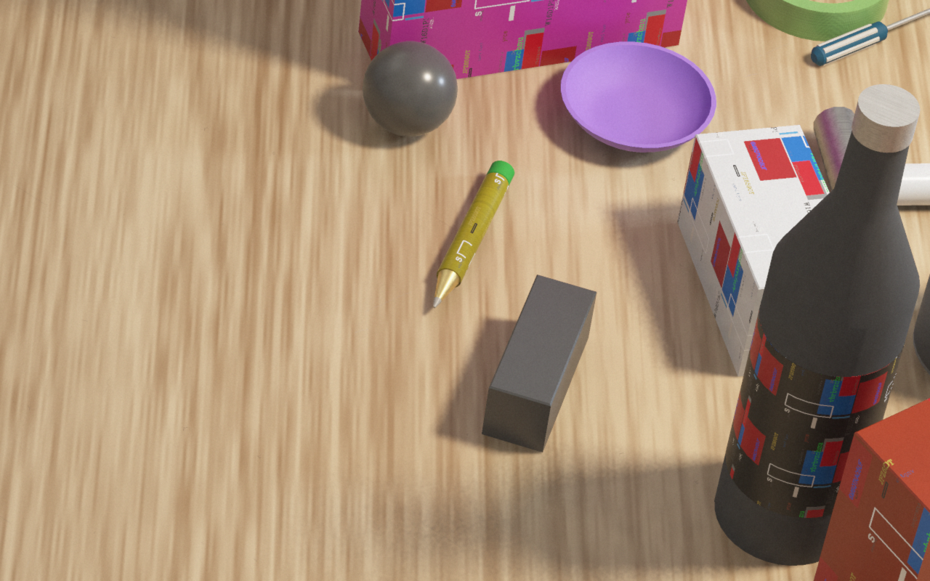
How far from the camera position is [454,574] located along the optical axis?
1.71 metres

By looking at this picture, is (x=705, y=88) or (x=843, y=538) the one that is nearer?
(x=843, y=538)

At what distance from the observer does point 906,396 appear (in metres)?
1.83

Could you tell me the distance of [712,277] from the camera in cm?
185.6

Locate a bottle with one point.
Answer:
(823,344)

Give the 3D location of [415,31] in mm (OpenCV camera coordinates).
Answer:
(-29, -155, 1939)

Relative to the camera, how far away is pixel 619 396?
1.81m

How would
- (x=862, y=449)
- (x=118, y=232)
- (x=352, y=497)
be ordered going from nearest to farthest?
(x=862, y=449) < (x=352, y=497) < (x=118, y=232)

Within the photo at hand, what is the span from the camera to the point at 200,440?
1.76 metres

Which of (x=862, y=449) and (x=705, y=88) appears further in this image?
(x=705, y=88)

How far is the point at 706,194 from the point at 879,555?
0.34 m

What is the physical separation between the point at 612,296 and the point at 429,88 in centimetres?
16.7

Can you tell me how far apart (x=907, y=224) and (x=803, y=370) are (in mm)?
324

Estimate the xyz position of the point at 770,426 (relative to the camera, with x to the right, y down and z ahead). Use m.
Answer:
(0.158, 0.070, 1.670)

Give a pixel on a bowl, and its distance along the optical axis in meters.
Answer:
[638, 96], 1.981 meters

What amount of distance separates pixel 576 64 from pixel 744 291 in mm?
234

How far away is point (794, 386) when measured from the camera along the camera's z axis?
164.2cm

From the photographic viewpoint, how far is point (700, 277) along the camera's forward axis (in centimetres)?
187.9

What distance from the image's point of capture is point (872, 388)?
5.392 ft
